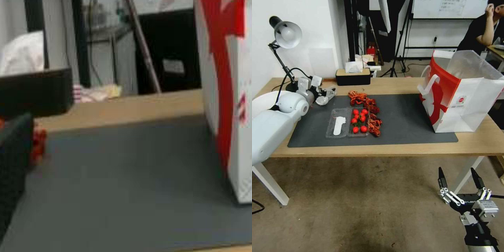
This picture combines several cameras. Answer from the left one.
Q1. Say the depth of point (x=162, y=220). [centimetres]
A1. 38.5 centimetres

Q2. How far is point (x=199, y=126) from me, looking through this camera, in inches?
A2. 25.5 inches

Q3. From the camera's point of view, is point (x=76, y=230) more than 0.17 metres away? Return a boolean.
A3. true

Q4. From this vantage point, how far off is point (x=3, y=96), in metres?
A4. 0.877 metres

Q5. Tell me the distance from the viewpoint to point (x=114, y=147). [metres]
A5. 0.621 metres

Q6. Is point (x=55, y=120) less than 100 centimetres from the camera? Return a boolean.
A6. true

